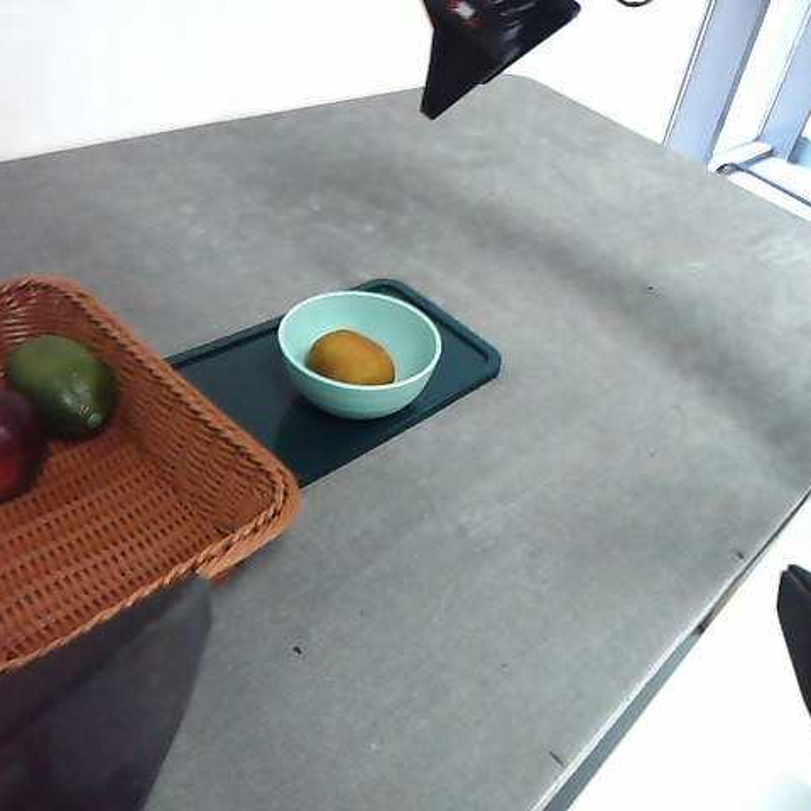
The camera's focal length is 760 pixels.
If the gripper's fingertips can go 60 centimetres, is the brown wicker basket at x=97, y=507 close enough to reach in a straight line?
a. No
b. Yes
b

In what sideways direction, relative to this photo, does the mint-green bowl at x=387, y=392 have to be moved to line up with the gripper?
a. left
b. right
b

